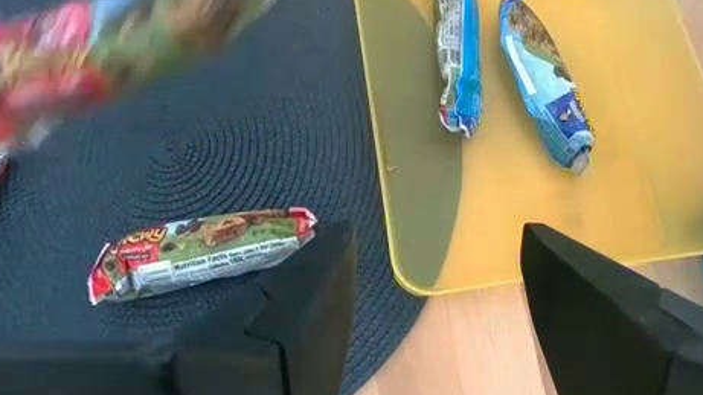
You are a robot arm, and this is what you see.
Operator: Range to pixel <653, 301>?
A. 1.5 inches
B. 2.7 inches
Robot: B
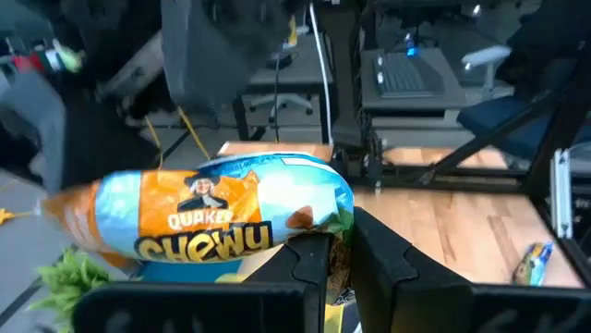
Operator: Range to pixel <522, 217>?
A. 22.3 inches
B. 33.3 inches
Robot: A
